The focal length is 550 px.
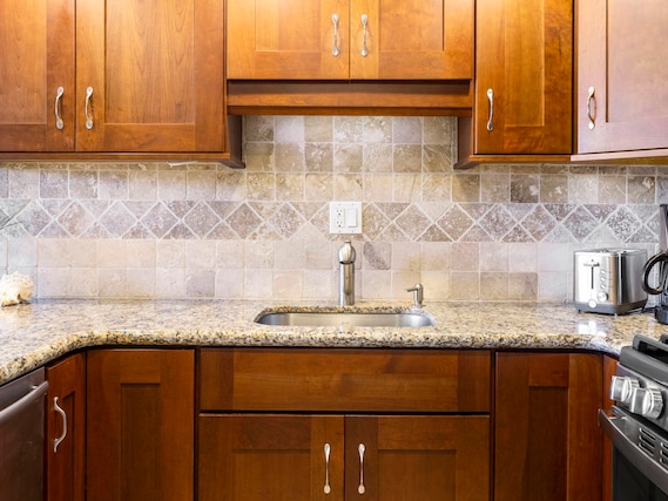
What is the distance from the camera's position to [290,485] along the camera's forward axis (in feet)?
4.98

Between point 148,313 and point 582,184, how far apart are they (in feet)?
5.37

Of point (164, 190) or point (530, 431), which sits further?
point (164, 190)

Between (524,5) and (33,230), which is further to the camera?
(33,230)

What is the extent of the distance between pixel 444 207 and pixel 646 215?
0.77 m

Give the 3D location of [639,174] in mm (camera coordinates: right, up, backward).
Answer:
(1161, 290, -2078)

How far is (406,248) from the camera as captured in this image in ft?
6.92

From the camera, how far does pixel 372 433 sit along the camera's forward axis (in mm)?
1508

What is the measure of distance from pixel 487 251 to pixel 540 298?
0.27 m

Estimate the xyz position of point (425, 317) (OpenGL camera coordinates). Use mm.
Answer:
(324, -237, -1948)

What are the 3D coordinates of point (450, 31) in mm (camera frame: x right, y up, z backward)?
(372, 703, -1762)

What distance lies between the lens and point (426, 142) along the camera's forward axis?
6.87ft

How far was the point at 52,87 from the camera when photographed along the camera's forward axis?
1.80m

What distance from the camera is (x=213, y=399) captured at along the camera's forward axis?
1533 mm

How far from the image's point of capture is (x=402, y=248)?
2110 millimetres

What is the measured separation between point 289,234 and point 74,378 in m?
0.92

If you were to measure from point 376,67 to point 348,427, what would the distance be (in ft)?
3.62

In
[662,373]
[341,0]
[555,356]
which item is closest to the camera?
[662,373]

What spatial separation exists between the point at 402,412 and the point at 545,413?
1.28ft

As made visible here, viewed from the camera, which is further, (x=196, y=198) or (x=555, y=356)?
(x=196, y=198)

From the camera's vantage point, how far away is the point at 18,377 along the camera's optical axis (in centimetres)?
123

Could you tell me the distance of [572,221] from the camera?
2.09m

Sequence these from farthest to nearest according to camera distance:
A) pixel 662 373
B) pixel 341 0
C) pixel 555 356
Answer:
1. pixel 341 0
2. pixel 555 356
3. pixel 662 373
